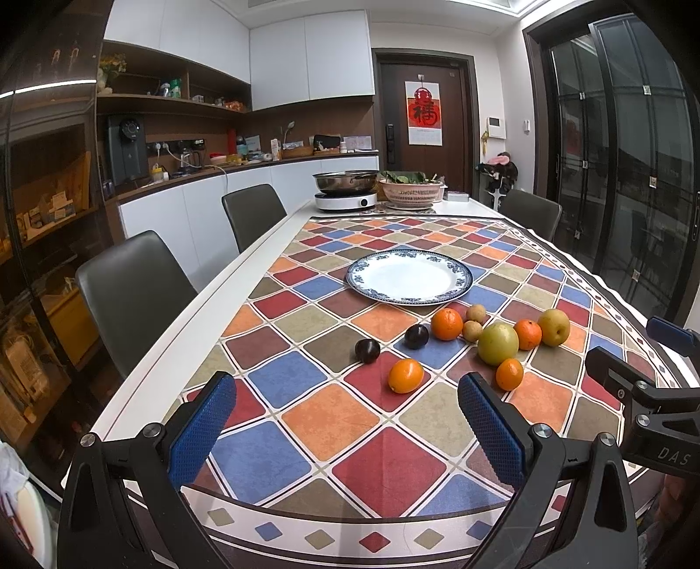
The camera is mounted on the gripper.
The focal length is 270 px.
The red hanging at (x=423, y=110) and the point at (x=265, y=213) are 2.001 metres apart.
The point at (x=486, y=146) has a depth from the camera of 1.955 metres.
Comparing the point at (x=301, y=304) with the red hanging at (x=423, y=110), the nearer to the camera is the point at (x=301, y=304).
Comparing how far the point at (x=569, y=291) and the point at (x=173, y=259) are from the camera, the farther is the point at (x=173, y=259).
